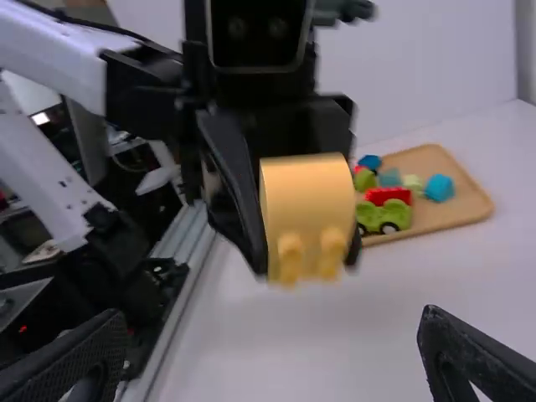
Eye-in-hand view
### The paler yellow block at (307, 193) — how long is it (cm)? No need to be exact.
close to 5 cm

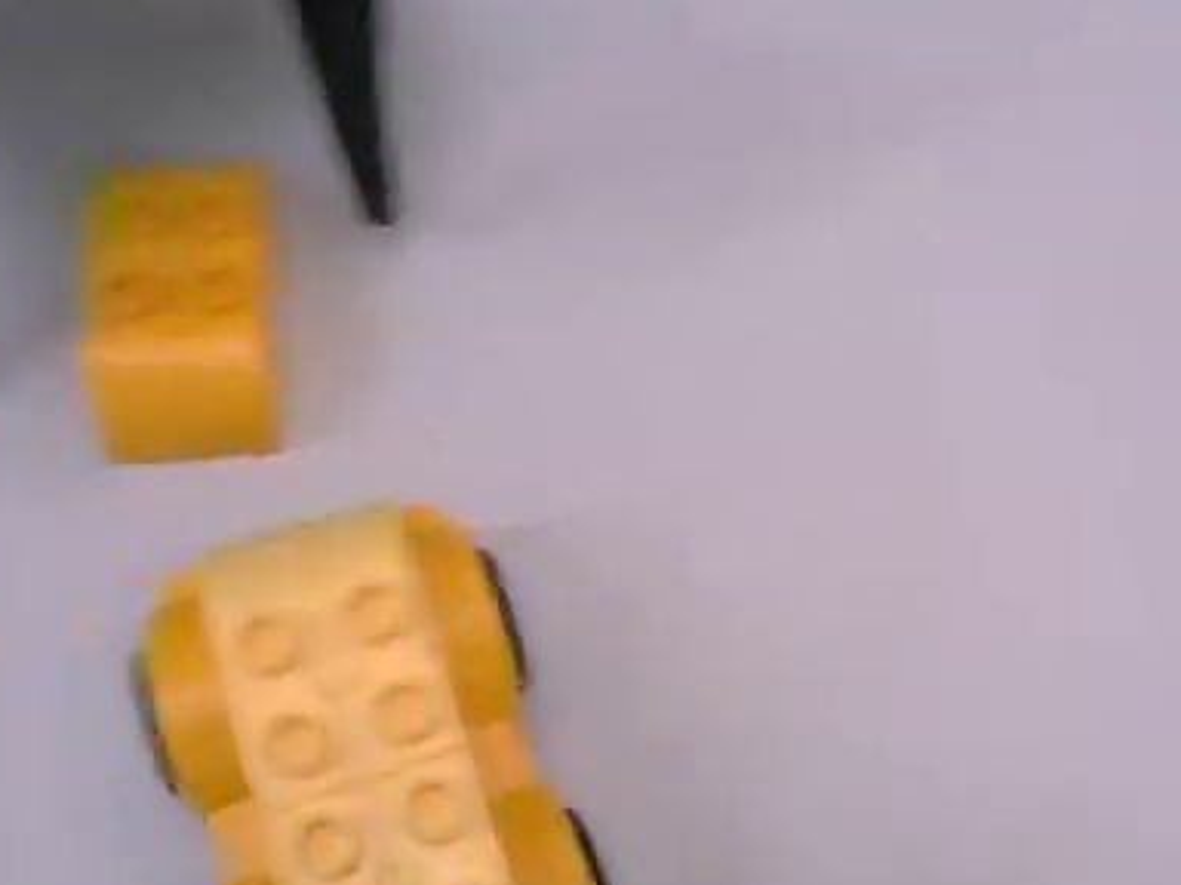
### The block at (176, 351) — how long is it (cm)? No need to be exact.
close to 6 cm

